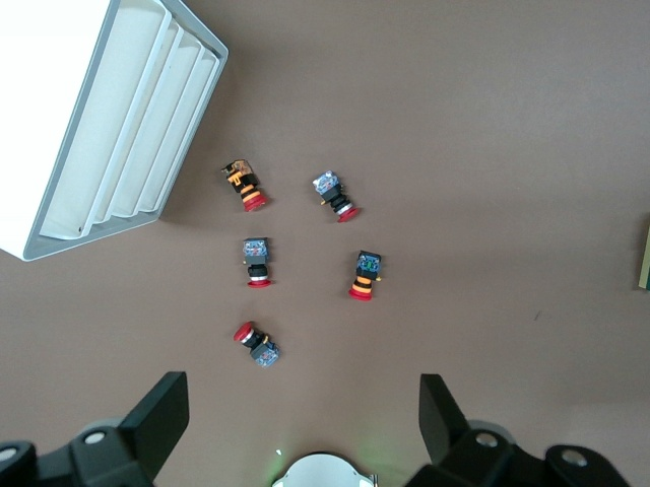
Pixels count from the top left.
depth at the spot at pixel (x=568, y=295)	25.7 inches
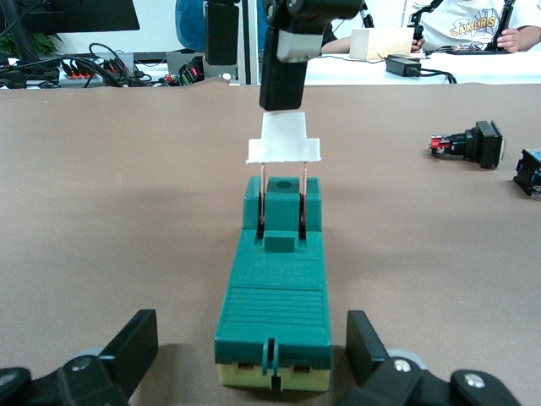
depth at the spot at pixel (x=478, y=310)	6.5 inches
